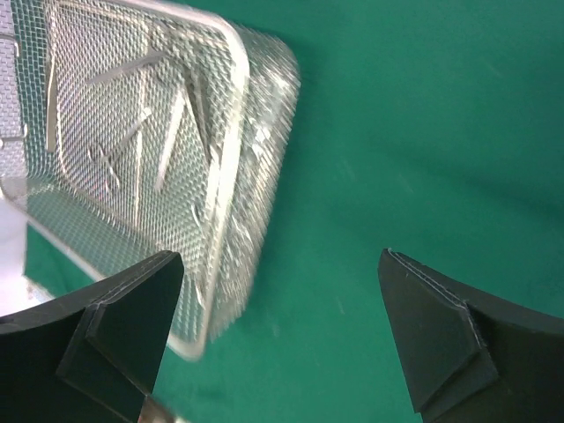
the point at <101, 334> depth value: 3.3 in.
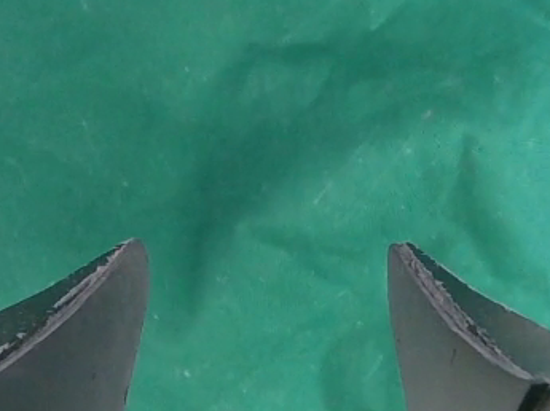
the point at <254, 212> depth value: 10.5 in.
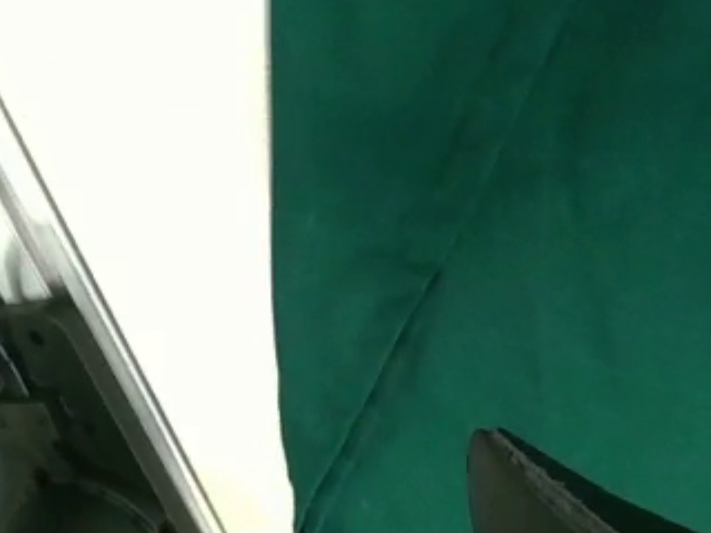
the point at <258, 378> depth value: 11.0 in.
